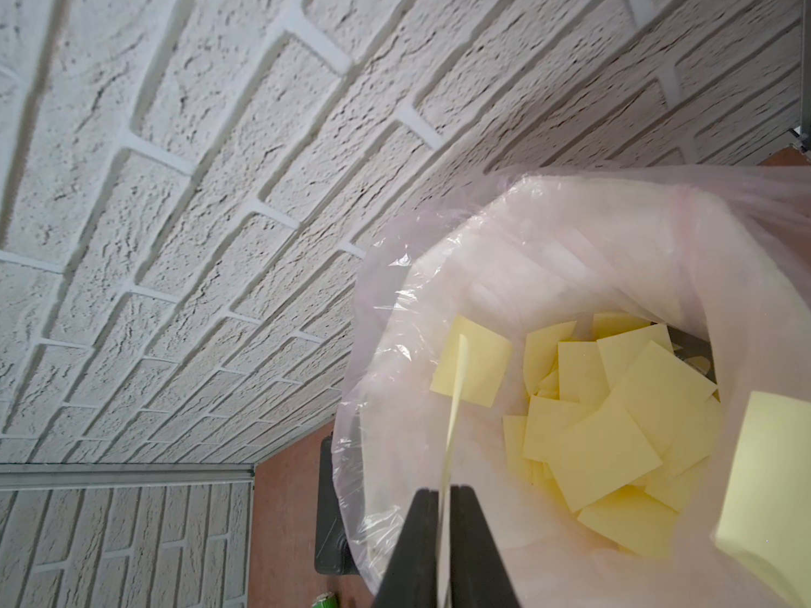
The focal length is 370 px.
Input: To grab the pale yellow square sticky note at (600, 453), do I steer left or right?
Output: right
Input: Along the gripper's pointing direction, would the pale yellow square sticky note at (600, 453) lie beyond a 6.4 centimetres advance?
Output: yes
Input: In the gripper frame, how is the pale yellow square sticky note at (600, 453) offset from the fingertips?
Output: 11.2 centimetres right / 13.0 centimetres down / 13.7 centimetres forward
